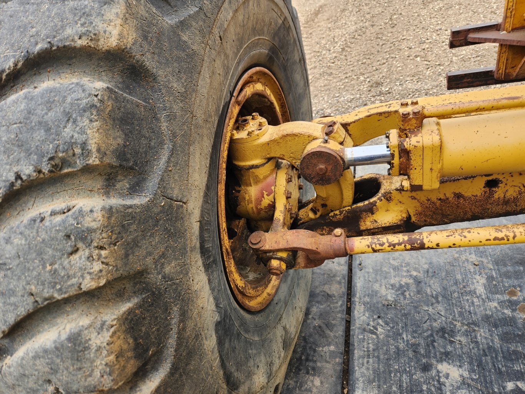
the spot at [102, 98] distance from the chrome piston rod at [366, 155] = 0.68 m
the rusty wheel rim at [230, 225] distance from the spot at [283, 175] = 0.22 m
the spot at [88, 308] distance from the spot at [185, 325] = 0.21 m
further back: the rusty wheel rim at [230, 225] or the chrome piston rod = the rusty wheel rim
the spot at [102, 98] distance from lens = 1.11 m
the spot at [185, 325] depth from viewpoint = 1.23 m
